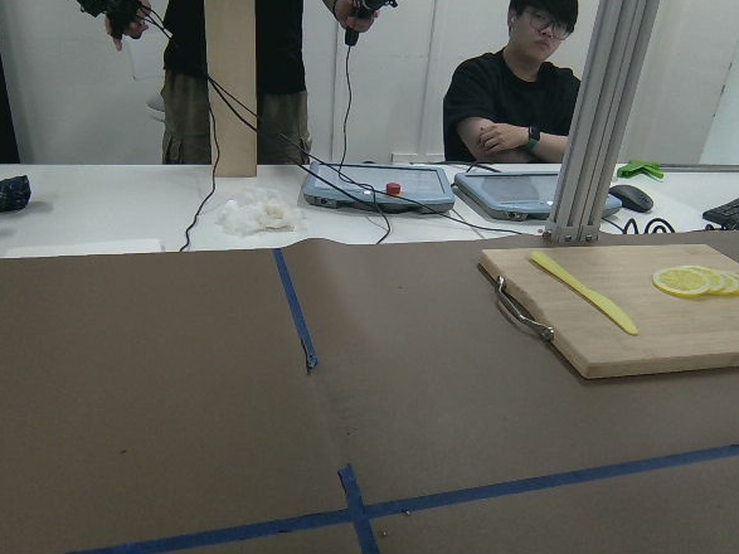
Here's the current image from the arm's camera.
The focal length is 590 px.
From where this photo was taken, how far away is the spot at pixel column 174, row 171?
124.9 cm.
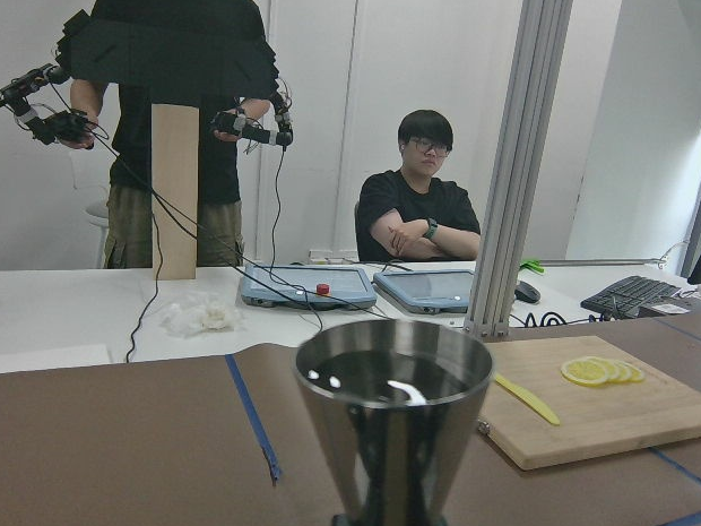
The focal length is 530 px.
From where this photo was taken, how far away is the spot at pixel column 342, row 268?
133.3 cm.
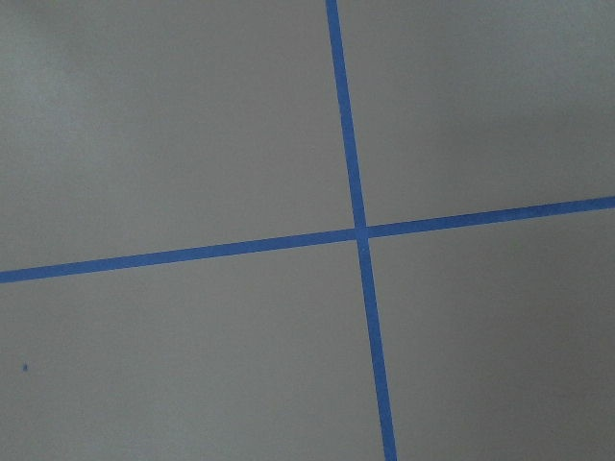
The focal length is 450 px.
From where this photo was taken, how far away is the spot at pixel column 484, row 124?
37.6 cm.
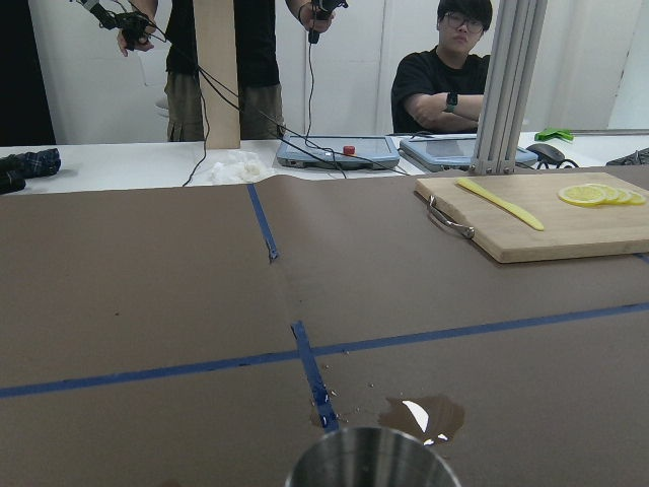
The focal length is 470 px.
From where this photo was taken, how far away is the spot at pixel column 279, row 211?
60.8 cm.
